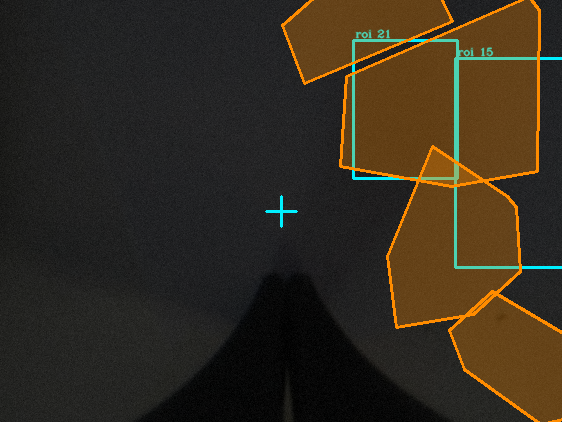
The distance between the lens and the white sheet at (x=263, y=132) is 117 millimeters.
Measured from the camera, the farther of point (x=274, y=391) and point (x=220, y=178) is point (x=220, y=178).
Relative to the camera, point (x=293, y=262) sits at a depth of 123 millimeters.
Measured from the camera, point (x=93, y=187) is 115 millimeters away.
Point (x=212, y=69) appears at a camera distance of 113 millimeters.
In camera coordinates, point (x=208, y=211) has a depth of 119 millimeters.
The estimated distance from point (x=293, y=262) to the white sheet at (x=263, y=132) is 38 millimeters.
